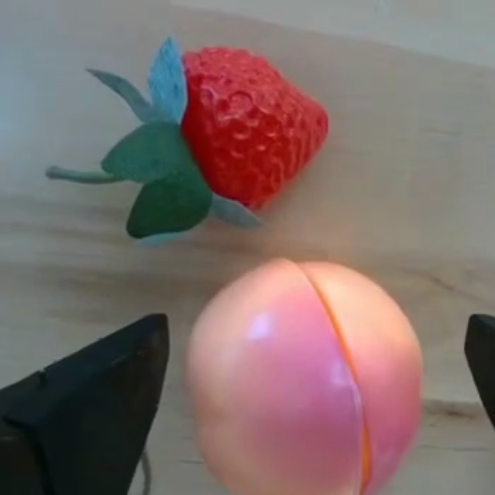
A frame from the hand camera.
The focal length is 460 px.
> If the photo were rotated 90 degrees clockwise, which would be further left: the red strawberry located at (252, 122) or the peach-coloured round fruit located at (303, 362)?
(A) the red strawberry
(B) the peach-coloured round fruit
(B) the peach-coloured round fruit
> If objects in the photo were listed from top to bottom, which of the red strawberry located at (252, 122) or the peach-coloured round fruit located at (303, 362) would come earlier?
(A) the peach-coloured round fruit
(B) the red strawberry
(B) the red strawberry
